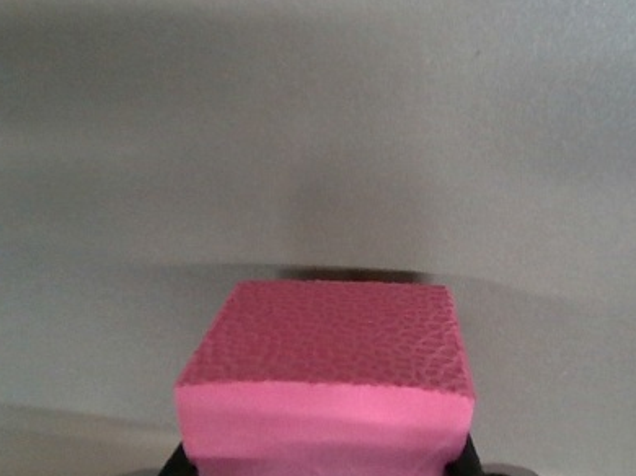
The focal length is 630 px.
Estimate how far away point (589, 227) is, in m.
0.184
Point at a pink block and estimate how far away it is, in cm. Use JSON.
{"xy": [326, 393], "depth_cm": 12.4}
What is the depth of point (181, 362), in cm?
20.5
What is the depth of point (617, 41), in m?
0.168
